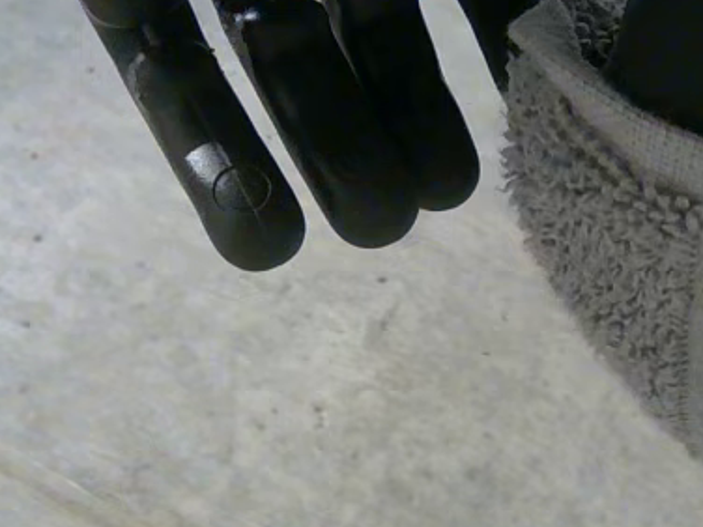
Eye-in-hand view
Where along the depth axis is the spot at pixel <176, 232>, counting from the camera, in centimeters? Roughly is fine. Approx. 90 centimeters.
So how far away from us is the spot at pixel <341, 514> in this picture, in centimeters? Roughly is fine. Approx. 72 centimeters.
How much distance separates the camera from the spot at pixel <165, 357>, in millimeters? Approx. 807 millimeters.
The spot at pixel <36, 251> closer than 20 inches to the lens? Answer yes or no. No.
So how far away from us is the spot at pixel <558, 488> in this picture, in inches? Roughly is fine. Approx. 30 inches.
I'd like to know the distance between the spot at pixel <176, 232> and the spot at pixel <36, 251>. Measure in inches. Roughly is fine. Approx. 6 inches.
